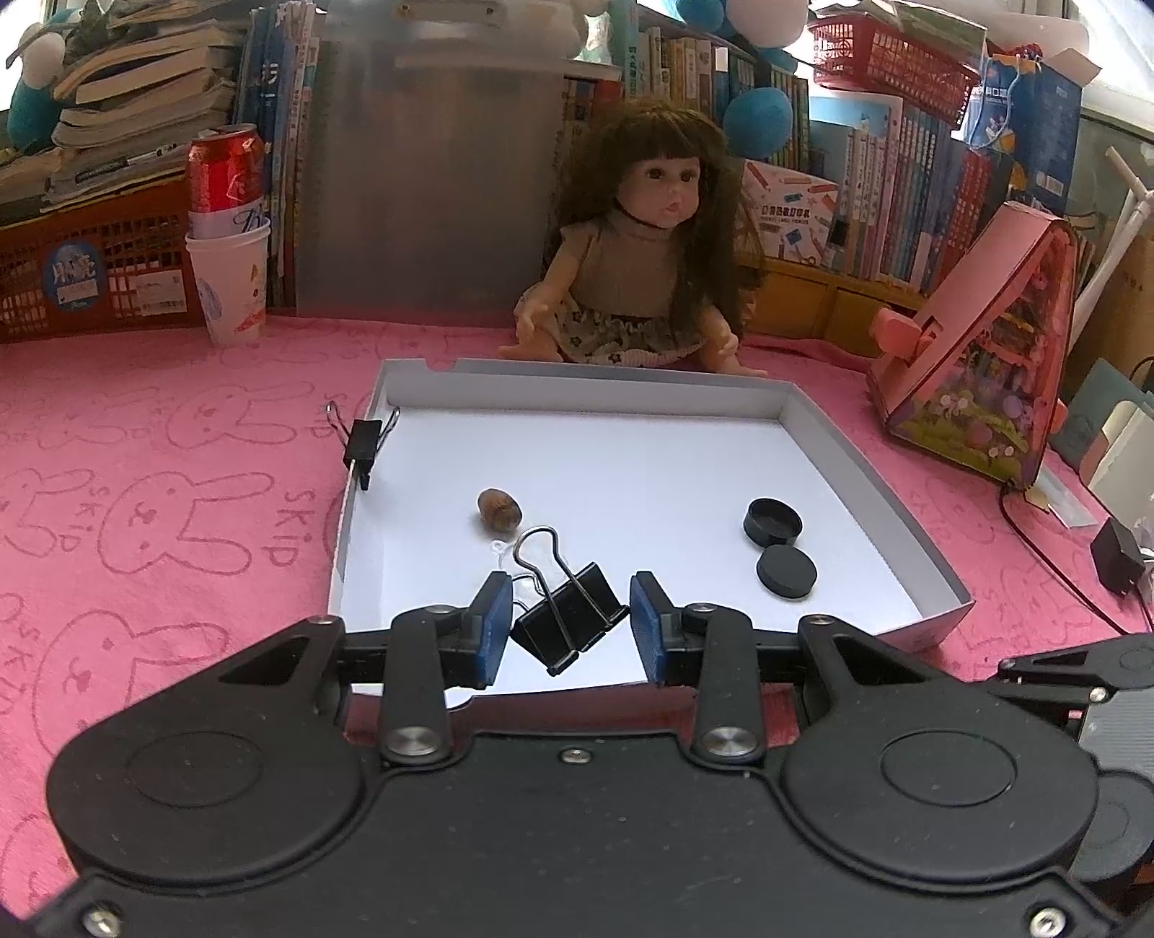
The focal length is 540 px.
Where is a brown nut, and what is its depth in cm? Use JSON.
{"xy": [498, 509], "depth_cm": 25.3}
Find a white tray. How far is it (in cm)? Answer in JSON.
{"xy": [647, 470], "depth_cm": 32.2}
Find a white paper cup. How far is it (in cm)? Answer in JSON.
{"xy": [230, 265], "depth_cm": 33.9}
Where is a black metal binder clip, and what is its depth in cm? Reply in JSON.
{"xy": [575, 613], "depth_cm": 15.0}
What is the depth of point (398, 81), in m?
0.363
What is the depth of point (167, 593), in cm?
18.9
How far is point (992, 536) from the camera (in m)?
0.326
